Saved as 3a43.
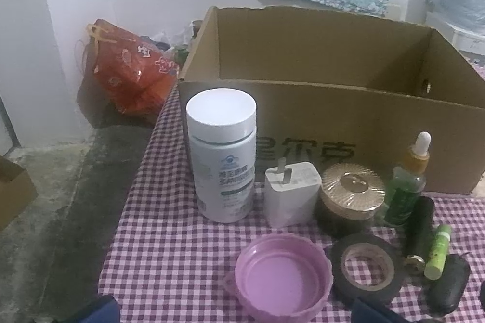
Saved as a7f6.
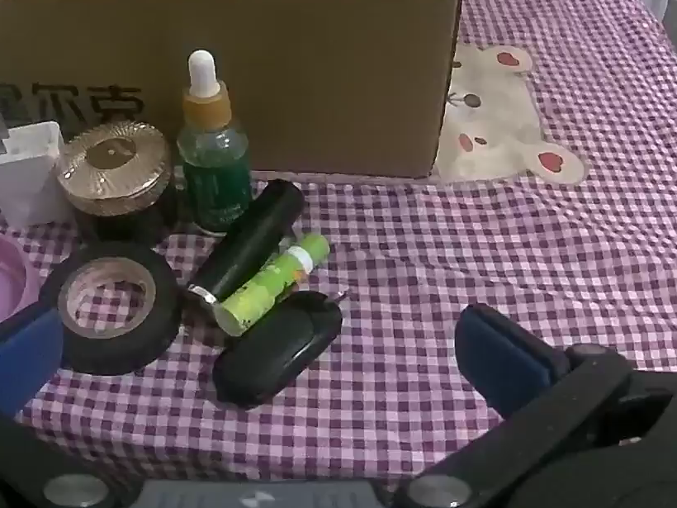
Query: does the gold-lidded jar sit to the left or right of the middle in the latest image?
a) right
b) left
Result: b
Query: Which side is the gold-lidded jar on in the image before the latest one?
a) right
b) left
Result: a
